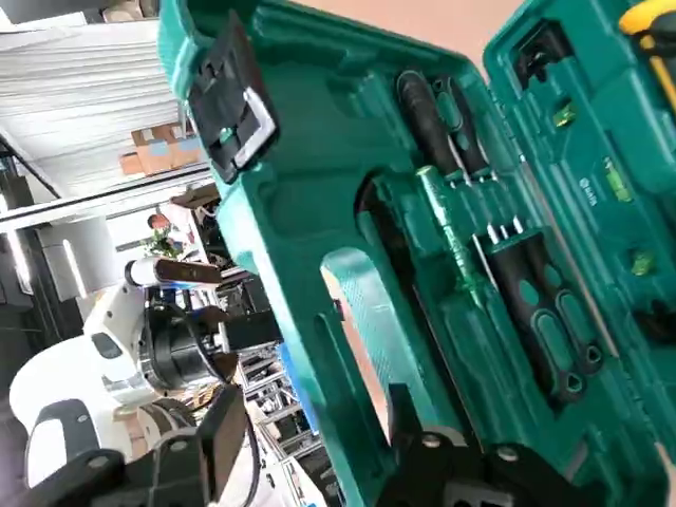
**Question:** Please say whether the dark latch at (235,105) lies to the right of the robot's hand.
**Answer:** No

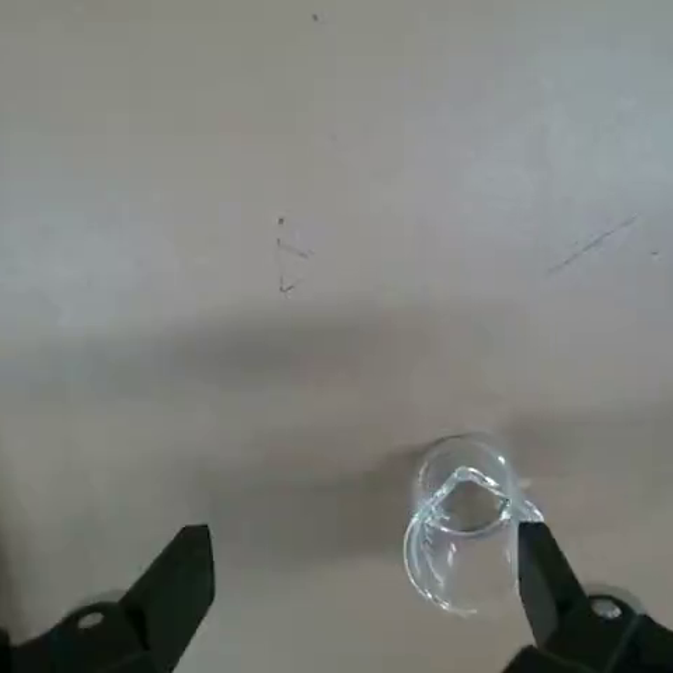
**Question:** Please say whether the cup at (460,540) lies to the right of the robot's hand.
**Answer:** Yes

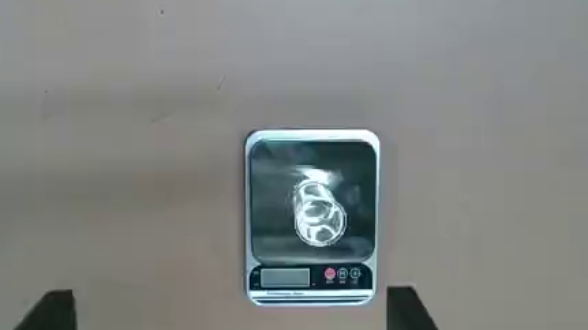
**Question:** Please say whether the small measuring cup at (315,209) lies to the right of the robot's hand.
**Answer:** Yes

